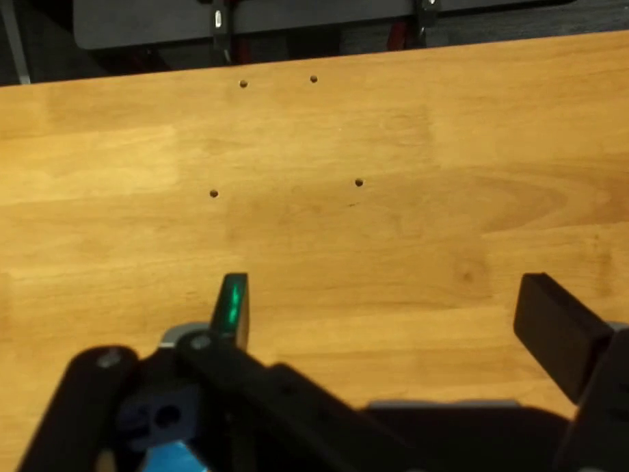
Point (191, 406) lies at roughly 11.3 cm from the camera.
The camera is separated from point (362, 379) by 51.2 cm.
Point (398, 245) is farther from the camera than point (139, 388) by 43.2 cm.
